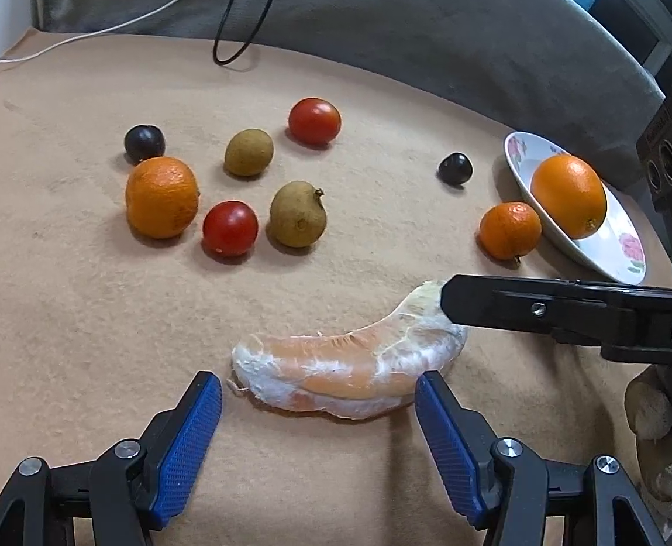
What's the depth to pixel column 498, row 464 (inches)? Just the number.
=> 2.7
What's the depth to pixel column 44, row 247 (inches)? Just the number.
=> 4.7
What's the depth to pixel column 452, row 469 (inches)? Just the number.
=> 3.1
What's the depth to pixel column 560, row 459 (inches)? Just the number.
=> 5.5
